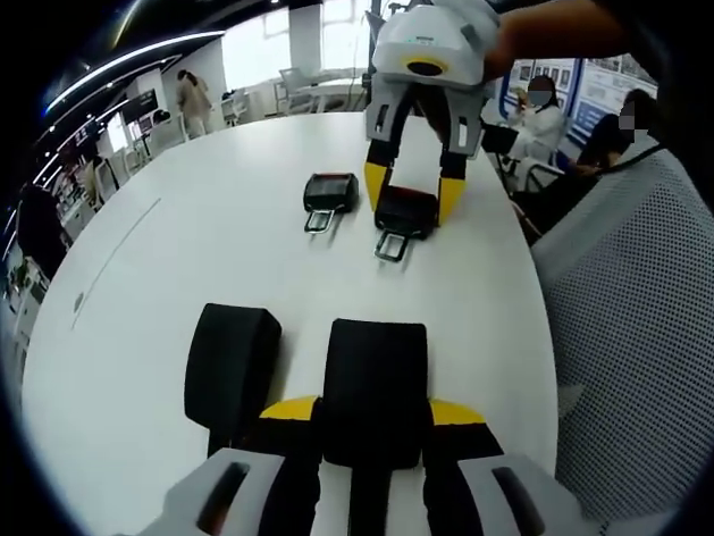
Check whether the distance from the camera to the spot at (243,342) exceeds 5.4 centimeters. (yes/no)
yes
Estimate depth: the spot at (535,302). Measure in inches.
approximately 6.3 inches
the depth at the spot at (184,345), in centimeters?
approximately 14.6 centimeters
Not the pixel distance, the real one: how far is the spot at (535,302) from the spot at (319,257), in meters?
approximately 0.188 meters
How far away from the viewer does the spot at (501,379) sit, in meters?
approximately 0.125 meters
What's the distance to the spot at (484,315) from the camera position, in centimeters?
approximately 15.7 centimeters
